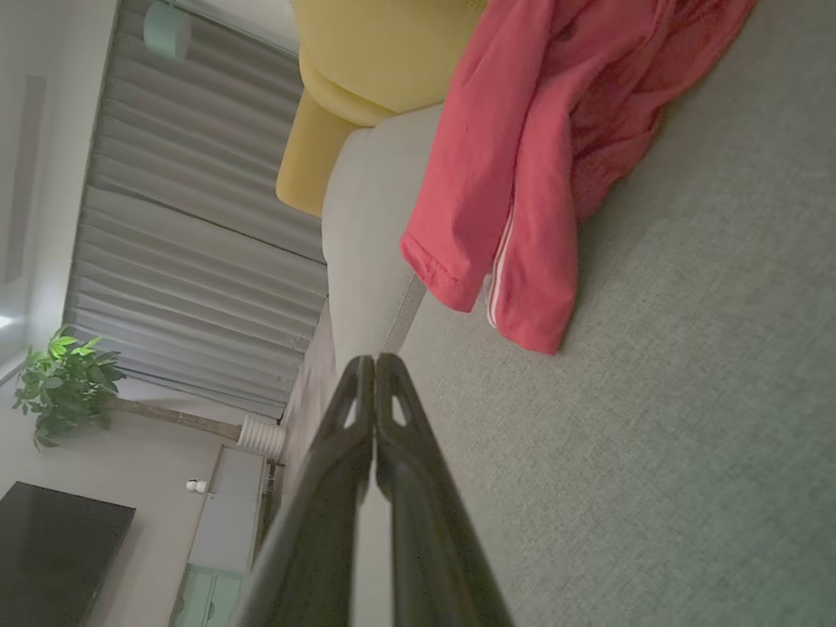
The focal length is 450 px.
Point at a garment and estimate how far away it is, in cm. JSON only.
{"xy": [543, 139], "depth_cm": 19.6}
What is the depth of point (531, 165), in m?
0.20
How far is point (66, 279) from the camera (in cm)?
364.6
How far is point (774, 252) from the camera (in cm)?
14.0
